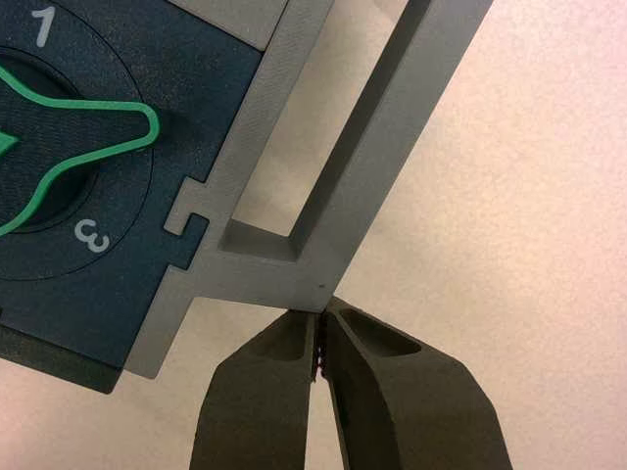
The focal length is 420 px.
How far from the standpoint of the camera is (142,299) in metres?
0.110

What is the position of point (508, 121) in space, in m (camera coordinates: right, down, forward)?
(0.099, -0.057, 0.215)

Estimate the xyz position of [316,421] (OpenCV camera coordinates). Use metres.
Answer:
(0.002, 0.108, 0.242)

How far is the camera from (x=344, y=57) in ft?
0.653

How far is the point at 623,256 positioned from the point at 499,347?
0.280 feet

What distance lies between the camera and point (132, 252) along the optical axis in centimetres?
10.5

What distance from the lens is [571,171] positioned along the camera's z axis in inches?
8.86

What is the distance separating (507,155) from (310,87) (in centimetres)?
10.8

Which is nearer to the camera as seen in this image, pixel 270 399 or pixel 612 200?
pixel 270 399

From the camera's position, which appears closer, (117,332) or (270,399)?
(270,399)

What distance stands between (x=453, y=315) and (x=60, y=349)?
0.194 metres

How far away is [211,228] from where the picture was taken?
10.7 cm

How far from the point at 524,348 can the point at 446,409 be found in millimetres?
204

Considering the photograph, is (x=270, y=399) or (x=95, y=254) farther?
(x=95, y=254)

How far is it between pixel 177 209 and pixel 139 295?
0.026 meters

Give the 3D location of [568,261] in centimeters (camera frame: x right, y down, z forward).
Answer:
(14.1, 1.5, 23.7)

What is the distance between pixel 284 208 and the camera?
21.1 cm

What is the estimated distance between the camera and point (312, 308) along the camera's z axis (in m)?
0.119

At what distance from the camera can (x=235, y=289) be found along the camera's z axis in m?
0.113

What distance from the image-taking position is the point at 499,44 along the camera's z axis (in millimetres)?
206

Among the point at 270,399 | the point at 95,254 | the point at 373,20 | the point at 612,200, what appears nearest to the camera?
the point at 270,399

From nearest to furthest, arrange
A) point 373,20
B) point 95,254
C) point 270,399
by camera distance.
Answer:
point 270,399, point 95,254, point 373,20

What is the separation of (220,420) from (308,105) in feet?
0.536
